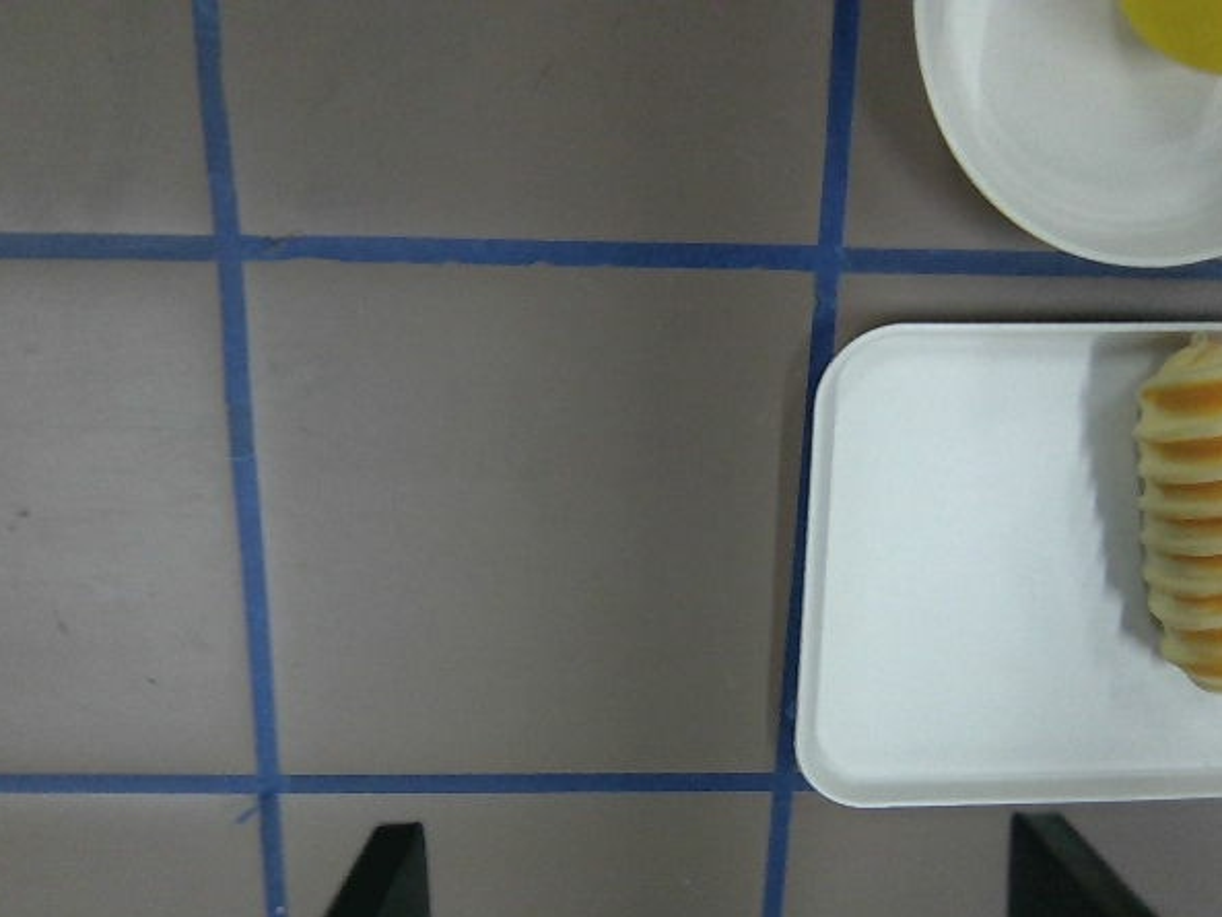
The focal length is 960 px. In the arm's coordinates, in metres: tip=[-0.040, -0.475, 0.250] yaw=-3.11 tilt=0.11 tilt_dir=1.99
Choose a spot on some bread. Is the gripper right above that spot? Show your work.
Bread: at (1216, 431)
Where the gripper would land: (643, 502)
Offset right in the picture ~ 0.221 m
Offset up in the picture ~ 0.030 m
Picture right, in the arm's axes = (cos(yaw), sin(yaw)) = (cos(-3.11), sin(-3.11)) = (-1.000, -0.032)
Picture up, in the arm's axes = (-sin(yaw), cos(yaw)) = (0.032, -1.000)
Move = offset right * picture right + offset up * picture up = 0.221 * (-1.000, -0.032) + 0.030 * (0.032, -1.000) = (-0.220, -0.037) m
Goal = tip + move = (-0.040, -0.475) + (-0.220, -0.037) = (-0.260, -0.512) m
Distance to move = sqrt((-0.220)**2 + (-0.037)**2) = 0.223 m
Lined up (within 0.02 m)? 0.223 >= 0.02, so no
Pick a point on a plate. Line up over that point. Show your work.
Plate: at (1128, 155)
Where the gripper would land: (643, 502)
Offset right in the picture ~ 0.195 m
Offset up in the picture ~ 0.137 m
Picture right, in the arm's axes = (cos(yaw), sin(yaw)) = (cos(-3.11), sin(-3.11)) = (-1.000, -0.032)
Picture up, in the arm's axes = (-sin(yaw), cos(yaw)) = (0.032, -1.000)
Move = offset right * picture right + offset up * picture up = 0.195 * (-1.000, -0.032) + 0.137 * (0.032, -1.000) = (-0.191, -0.143) m
Goal = tip + move = (-0.040, -0.475) + (-0.191, -0.143) = (-0.231, -0.618) m
Distance to move = sqrt((-0.191)**2 + (-0.143)**2) = 0.239 m
Lined up already (within 0.02 m)? 0.239 >= 0.02, so no
